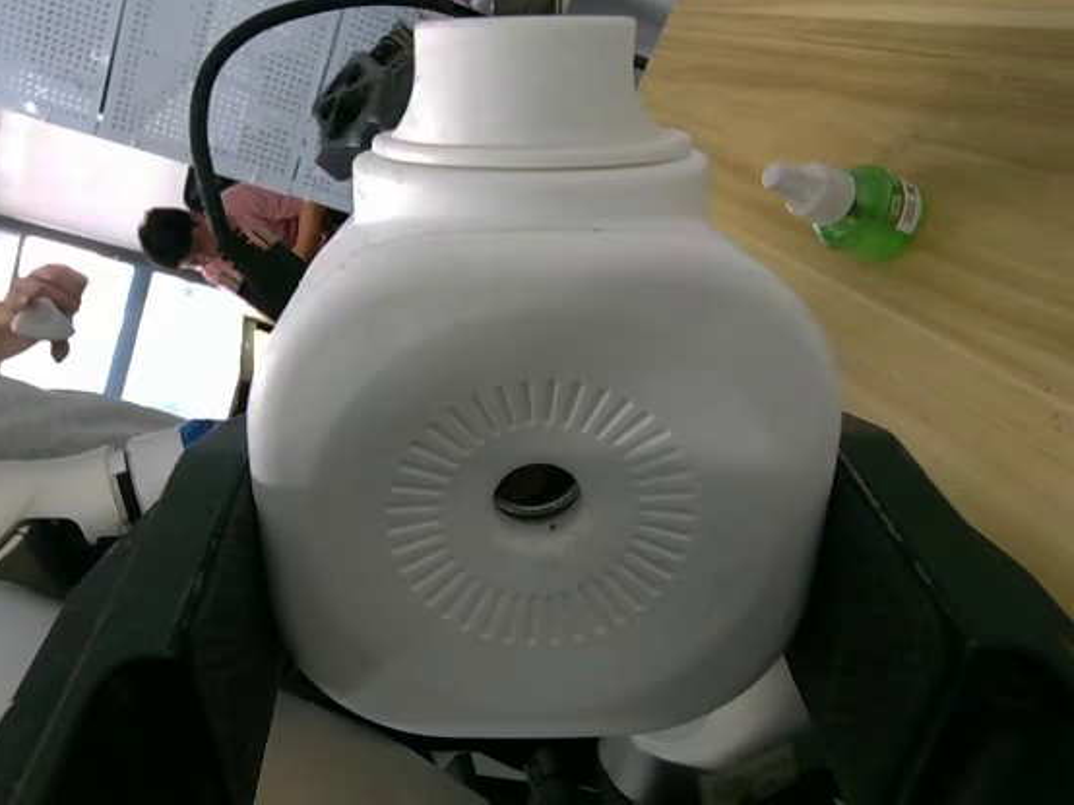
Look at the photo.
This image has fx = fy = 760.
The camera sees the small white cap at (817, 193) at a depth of 36 cm.
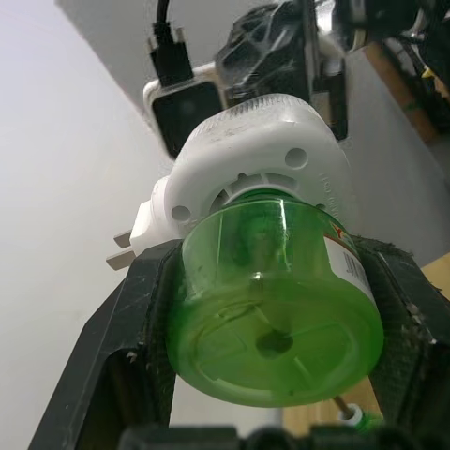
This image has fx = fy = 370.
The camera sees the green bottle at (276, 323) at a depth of 7 cm.
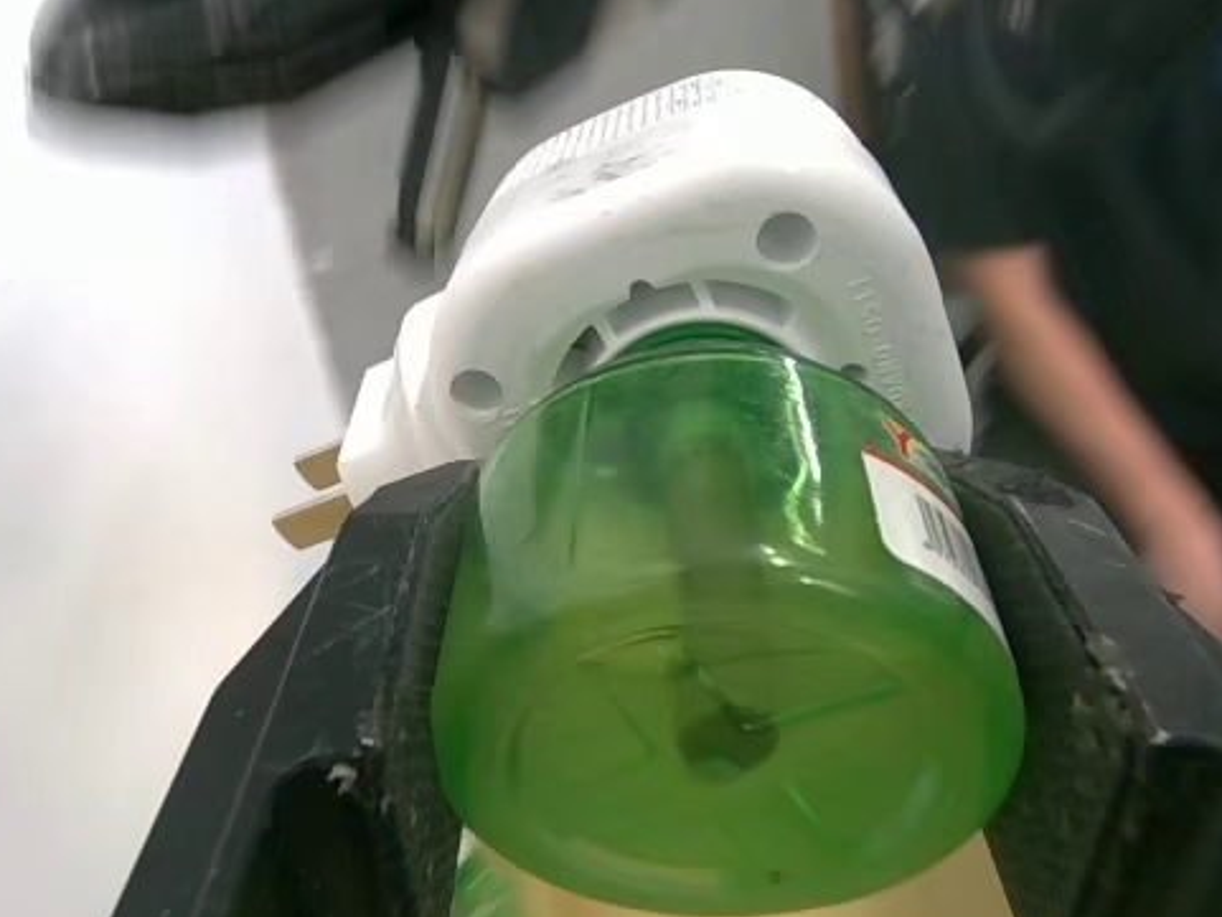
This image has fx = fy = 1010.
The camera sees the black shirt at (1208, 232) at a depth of 86 cm.
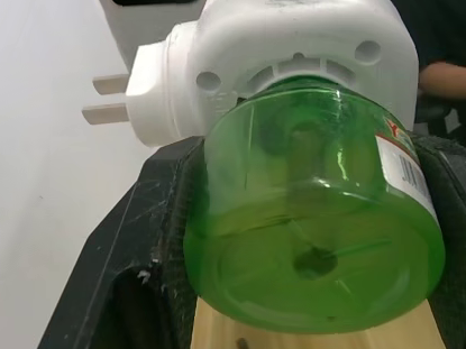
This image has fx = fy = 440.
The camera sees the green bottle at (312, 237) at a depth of 7 cm.
